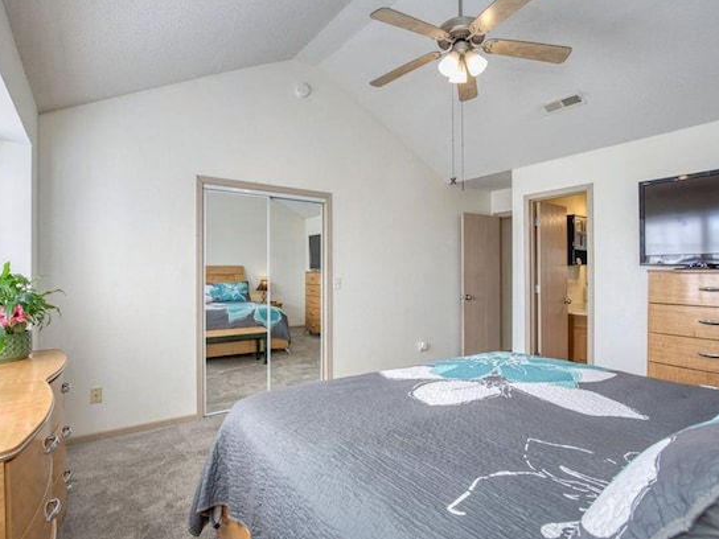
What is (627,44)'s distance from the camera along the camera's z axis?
8.79 feet

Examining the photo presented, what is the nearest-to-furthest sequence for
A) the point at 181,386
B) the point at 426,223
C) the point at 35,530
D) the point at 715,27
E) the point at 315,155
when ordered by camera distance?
the point at 35,530 < the point at 715,27 < the point at 181,386 < the point at 315,155 < the point at 426,223

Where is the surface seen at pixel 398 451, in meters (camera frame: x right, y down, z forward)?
(0.11, 0.51, 1.12)

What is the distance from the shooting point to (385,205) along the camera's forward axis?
4.53 metres

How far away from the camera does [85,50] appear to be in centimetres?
230

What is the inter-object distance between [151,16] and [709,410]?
3108mm

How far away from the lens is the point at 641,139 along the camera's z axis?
11.0 ft

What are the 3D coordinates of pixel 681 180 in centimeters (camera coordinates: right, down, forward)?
(245, -68, 295)

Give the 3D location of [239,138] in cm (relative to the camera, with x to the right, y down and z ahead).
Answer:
(-108, -119, 364)

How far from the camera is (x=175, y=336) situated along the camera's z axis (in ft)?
10.9

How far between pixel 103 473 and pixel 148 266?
148cm

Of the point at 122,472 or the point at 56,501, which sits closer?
the point at 56,501

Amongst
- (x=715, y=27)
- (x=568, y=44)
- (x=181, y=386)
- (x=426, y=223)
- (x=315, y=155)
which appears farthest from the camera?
(x=426, y=223)

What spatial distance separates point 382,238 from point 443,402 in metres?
3.11

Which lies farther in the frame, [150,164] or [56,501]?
[150,164]

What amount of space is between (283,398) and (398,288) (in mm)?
3109

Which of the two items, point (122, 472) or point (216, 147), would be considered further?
point (216, 147)

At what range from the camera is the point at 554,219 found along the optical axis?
461cm

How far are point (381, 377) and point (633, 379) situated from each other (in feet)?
3.81

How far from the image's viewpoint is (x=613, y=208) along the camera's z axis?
3583 millimetres

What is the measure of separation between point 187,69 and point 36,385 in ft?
8.28

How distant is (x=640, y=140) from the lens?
338cm

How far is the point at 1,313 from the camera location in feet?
6.16
